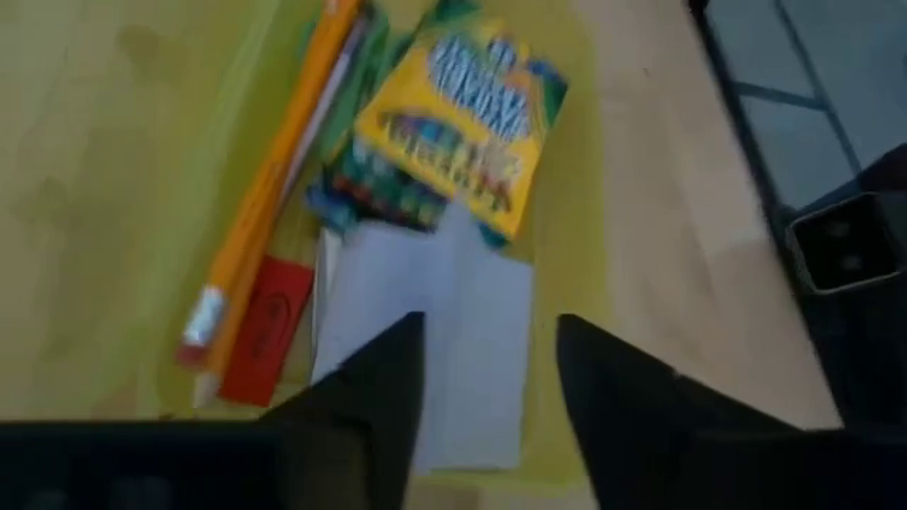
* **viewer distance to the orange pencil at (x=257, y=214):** 14.3 centimetres
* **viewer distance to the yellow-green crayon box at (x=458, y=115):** 17.6 centimetres
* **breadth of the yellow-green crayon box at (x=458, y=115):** 6.6 centimetres
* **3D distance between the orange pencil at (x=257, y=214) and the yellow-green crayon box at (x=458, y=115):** 8.2 centimetres
